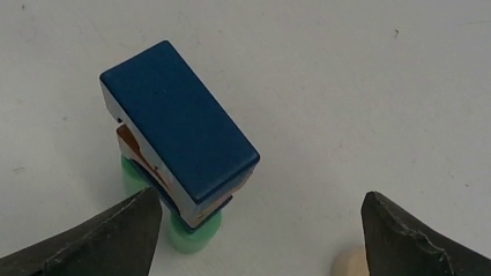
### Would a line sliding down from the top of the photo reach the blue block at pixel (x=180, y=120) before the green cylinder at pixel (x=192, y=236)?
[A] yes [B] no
[A]

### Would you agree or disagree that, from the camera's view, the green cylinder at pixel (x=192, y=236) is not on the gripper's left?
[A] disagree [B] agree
[A]

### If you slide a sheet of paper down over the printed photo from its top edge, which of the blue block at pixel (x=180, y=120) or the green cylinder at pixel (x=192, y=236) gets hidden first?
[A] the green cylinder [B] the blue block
[B]

